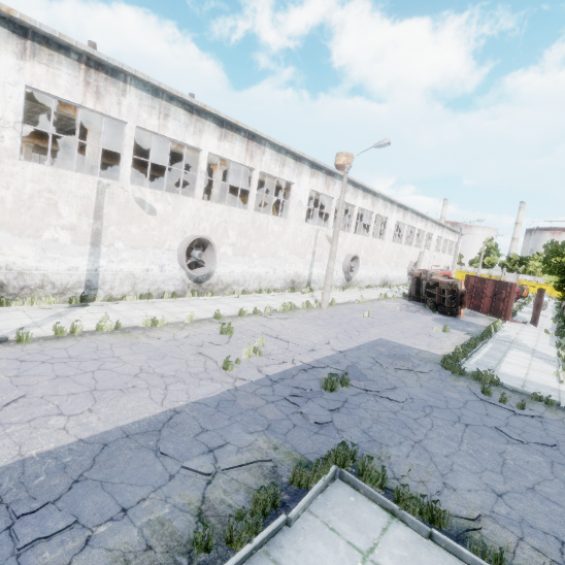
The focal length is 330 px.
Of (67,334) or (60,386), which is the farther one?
(67,334)

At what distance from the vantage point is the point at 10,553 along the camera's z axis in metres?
3.77

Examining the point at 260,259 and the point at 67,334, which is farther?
the point at 260,259

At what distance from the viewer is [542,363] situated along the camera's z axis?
1631cm

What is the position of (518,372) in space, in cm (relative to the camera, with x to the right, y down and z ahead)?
(954, 361, 1417)

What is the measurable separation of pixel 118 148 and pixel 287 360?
28084 mm

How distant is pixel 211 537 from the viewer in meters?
4.19

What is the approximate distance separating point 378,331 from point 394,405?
27.7 ft

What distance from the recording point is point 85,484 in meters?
4.88

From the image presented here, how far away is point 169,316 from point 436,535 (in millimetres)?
11658

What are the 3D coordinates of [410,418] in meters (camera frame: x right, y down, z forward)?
(3.21, 3.39, 8.69)

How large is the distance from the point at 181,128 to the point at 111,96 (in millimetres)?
3469

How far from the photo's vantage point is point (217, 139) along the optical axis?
17505mm

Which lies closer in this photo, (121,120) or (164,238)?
(121,120)

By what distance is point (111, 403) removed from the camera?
22.9ft

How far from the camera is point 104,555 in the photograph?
3965 millimetres

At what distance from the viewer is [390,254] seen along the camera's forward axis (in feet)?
130

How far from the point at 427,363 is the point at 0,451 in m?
13.1

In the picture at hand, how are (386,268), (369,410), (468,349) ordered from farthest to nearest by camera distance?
(386,268) > (468,349) > (369,410)

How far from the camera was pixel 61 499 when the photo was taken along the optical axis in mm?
4557

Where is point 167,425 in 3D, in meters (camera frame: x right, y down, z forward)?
(-2.30, 2.82, 6.60)

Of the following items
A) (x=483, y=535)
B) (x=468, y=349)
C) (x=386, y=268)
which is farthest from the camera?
(x=386, y=268)

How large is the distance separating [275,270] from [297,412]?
1628 cm
